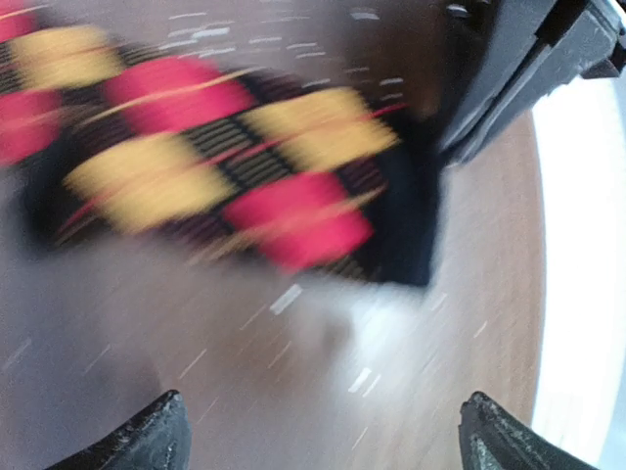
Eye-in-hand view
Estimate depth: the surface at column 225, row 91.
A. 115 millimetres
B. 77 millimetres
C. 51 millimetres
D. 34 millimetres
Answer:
A
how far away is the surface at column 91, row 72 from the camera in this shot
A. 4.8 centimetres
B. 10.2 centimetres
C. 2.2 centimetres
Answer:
B
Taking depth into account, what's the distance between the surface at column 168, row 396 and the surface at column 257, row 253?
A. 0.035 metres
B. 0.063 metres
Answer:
B
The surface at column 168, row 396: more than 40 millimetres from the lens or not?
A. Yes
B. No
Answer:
A
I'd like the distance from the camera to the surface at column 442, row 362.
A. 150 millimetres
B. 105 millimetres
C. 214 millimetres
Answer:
A
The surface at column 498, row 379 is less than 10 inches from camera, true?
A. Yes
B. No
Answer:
A
